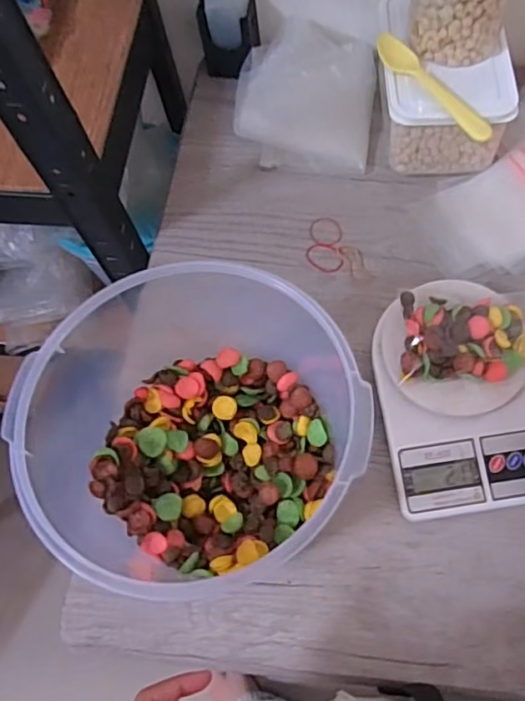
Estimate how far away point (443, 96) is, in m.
0.554
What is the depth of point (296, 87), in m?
0.639
